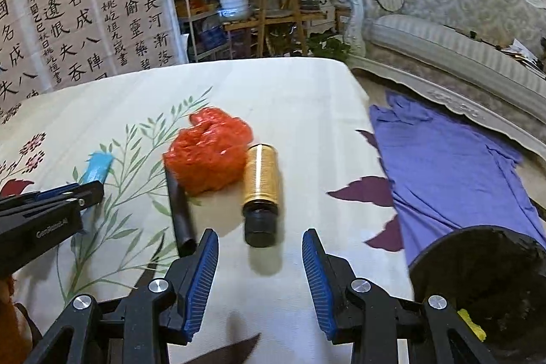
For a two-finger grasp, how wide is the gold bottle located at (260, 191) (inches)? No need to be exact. Somewhere near 1 inch.
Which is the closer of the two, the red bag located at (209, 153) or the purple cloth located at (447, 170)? Looks like the red bag.
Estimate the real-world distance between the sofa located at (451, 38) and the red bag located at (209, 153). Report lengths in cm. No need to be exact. About 154 centimetres, straight-line.
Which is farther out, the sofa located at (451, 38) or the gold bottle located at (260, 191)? the sofa
